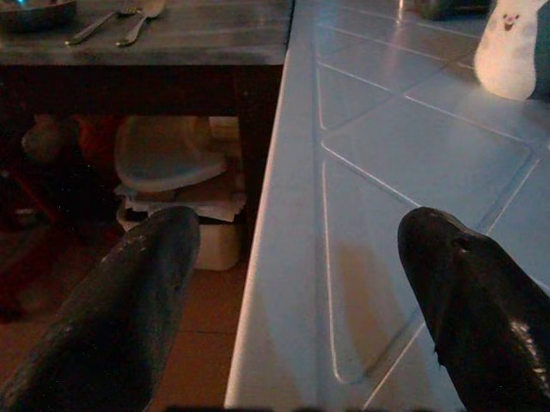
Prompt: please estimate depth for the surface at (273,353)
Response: about 4.5 inches

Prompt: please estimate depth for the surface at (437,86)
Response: about 10.7 inches

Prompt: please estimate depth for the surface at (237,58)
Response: about 15.0 inches

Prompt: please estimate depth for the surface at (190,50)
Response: about 15.1 inches

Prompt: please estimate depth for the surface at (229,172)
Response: about 36.8 inches

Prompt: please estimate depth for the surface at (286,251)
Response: about 5.8 inches

